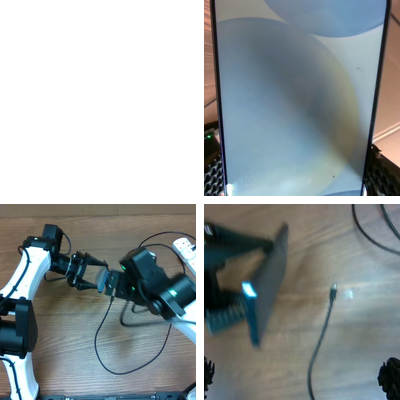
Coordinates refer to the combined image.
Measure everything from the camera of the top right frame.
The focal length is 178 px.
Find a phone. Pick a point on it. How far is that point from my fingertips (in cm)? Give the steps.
Where the fingertips would meet: pixel (286, 161), depth ≈ 9.5 cm
Phone: pixel (293, 109), depth ≈ 8.1 cm
Ahead = object depth - fingertip depth = 8.1 - 9.5 = -1.4 cm
Right of the fingertips ≈ 0.3 cm
Down from the fingertips ≈ -2.9 cm
Straight-line distance = √(ahead² + right² + down²) = √((-1.4)² + 0.3² + (-2.9)²) = 3.2 cm
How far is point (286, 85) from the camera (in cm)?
7.8
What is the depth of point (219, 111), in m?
0.08
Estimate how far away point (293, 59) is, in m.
0.08
